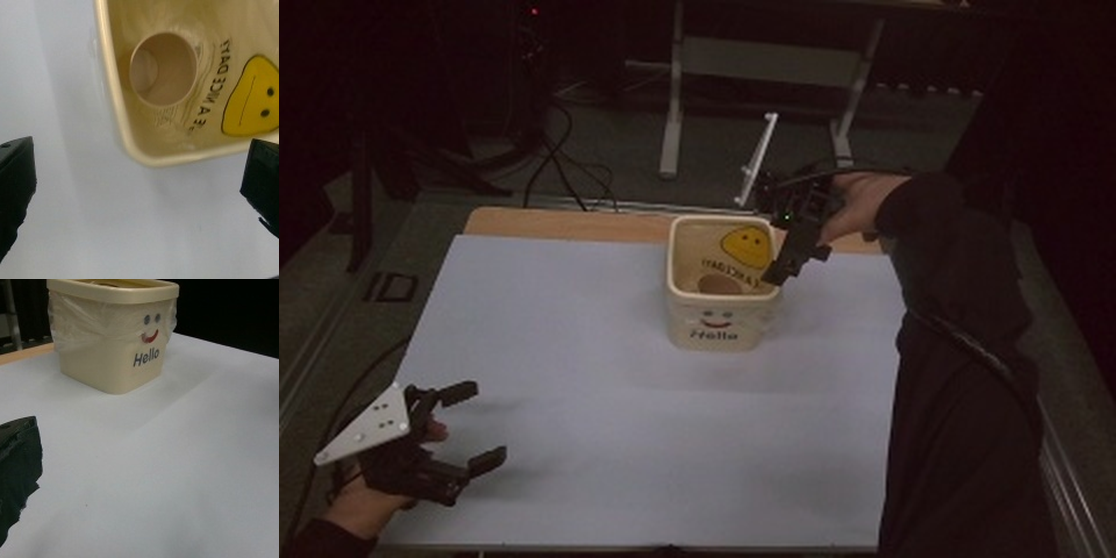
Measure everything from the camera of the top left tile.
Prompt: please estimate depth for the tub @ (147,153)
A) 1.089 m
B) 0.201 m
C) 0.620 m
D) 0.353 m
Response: B

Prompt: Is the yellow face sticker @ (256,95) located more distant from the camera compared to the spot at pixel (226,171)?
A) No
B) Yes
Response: A

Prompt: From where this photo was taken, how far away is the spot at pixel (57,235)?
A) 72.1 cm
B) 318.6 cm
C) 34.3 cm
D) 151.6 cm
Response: C

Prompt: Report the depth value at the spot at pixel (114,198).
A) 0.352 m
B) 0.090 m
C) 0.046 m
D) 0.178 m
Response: A

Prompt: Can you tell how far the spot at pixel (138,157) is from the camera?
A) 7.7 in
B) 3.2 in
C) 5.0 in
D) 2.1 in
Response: A

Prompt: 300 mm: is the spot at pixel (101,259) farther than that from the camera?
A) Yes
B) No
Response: A

